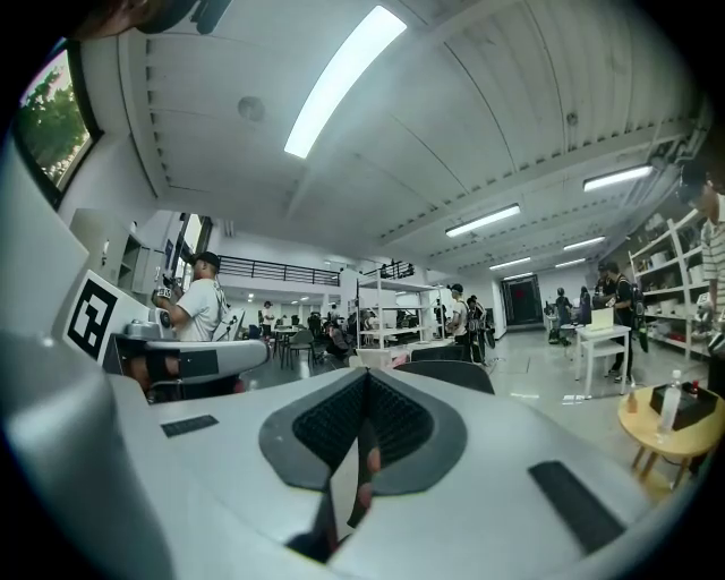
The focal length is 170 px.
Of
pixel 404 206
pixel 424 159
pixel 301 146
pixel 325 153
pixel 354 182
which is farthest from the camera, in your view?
pixel 404 206

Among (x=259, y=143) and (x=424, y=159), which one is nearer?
(x=259, y=143)

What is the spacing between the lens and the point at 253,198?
207.0 centimetres

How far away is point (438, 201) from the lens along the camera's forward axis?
2.333 meters

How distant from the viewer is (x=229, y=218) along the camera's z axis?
203.0 centimetres

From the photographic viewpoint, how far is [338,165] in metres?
1.718

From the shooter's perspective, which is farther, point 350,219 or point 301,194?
point 350,219

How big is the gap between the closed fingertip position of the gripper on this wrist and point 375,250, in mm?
3642

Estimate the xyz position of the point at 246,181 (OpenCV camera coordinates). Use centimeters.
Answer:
(-155.5, -133.2, 173.8)

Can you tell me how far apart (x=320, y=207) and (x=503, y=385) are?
13.423 feet

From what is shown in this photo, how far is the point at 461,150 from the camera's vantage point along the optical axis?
1422 mm

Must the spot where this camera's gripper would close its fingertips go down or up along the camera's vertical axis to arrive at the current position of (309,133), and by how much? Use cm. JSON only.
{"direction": "up", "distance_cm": 114.7}

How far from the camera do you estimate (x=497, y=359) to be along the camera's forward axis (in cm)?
322.3

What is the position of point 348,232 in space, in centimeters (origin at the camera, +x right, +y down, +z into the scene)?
(-35.9, -100.8, 320.9)

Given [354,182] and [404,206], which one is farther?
[404,206]

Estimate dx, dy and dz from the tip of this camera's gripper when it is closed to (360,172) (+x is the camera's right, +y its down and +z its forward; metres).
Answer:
(-0.067, -1.398, 1.728)

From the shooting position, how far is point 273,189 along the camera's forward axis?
1971 millimetres

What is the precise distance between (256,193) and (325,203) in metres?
1.008

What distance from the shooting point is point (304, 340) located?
125.68 inches

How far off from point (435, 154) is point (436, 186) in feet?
1.755

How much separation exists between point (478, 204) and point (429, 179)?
0.810 meters

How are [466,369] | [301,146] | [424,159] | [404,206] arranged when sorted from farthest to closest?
[404,206]
[424,159]
[301,146]
[466,369]

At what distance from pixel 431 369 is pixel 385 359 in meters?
1.644

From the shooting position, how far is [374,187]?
2.097 meters

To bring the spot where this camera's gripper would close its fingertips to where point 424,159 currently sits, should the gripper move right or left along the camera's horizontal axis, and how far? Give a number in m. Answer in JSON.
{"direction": "right", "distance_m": 0.650}

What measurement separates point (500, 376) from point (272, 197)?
4.761 m

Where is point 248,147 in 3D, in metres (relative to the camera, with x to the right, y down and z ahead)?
(-1.233, -1.431, 1.280)
